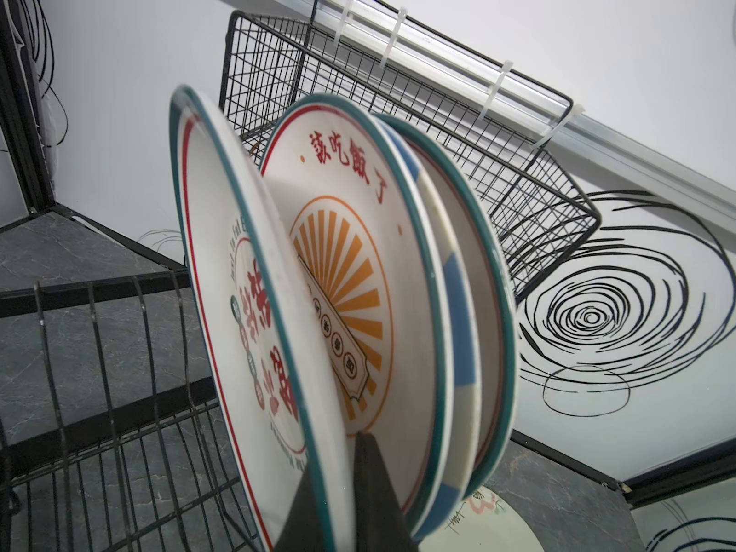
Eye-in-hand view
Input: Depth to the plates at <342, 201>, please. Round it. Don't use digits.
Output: Thirteen centimetres.
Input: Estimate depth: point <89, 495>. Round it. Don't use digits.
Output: Twenty-eight centimetres.
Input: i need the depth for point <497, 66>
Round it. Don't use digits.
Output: Thirty centimetres.
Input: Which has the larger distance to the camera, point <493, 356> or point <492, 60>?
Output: Point <492, 60>.
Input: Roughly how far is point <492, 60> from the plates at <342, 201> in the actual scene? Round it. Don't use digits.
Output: Twenty-six centimetres.
